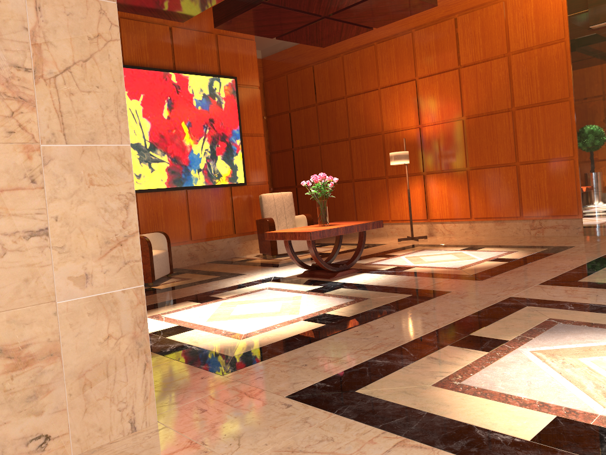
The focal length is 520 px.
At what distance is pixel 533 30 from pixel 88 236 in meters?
7.18

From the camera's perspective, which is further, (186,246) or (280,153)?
(280,153)

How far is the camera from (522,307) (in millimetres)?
3631

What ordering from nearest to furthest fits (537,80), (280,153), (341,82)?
(537,80), (341,82), (280,153)

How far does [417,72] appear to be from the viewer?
8.80 metres

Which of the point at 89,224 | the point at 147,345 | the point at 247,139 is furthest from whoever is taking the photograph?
the point at 247,139

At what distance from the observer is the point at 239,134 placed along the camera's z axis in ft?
27.5

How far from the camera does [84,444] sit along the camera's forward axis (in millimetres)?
2036

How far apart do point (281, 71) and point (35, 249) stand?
9.83 m

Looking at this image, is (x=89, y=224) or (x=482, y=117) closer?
(x=89, y=224)

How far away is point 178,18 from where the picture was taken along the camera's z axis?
6.70m

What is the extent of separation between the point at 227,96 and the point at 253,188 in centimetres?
152

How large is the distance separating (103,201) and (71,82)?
483 mm

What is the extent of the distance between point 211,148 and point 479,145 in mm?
4122

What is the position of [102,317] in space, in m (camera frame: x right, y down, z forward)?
(-0.80, 0.45, 2.11)

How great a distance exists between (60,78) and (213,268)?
5344 millimetres

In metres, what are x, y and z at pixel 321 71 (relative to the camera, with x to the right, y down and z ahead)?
(0.36, -2.66, 10.40)

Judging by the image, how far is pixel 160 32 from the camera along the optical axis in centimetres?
757

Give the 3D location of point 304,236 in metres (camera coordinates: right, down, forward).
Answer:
(0.01, 0.30, 5.25)

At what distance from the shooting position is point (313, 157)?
10.7m

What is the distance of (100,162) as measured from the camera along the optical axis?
6.98 feet

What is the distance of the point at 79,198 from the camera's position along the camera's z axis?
2.06m

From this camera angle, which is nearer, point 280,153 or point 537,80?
point 537,80
